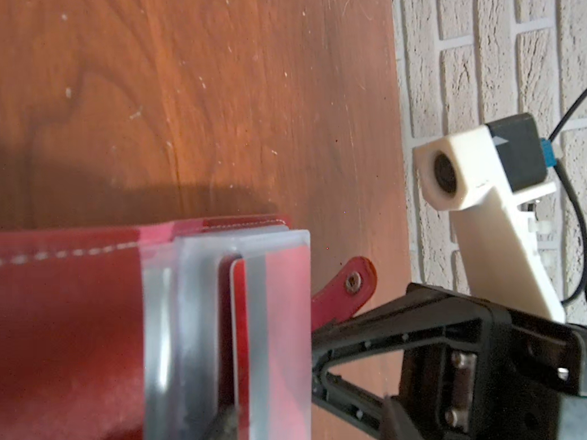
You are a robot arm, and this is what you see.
The dark red card near (240,332): nearer than 4 centimetres to the end effector's fingertips? -> Yes.
